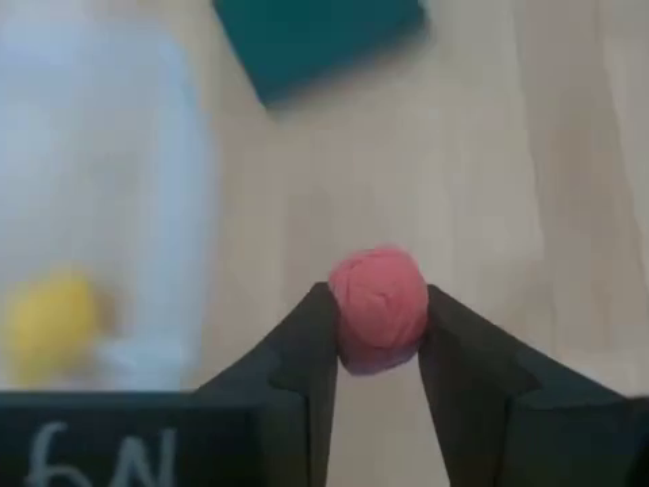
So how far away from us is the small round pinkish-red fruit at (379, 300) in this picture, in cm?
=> It's about 9.4 cm away.
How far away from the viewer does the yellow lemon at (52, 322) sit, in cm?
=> Roughly 19.9 cm.
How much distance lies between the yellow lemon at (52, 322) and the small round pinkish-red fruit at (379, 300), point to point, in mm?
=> 173 mm
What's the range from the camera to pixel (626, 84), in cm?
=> It's about 24.1 cm away.
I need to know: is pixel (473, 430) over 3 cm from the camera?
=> yes
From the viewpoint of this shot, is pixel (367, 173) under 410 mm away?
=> yes
